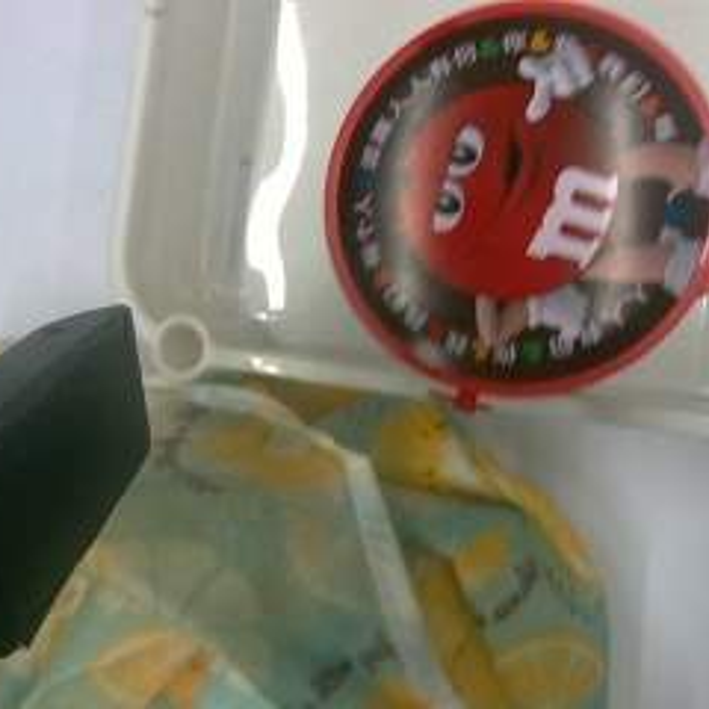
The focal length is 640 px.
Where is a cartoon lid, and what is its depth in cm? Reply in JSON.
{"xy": [533, 223], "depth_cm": 10.2}
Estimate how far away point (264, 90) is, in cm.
19.5
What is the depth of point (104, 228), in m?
0.208
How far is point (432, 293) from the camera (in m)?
0.106
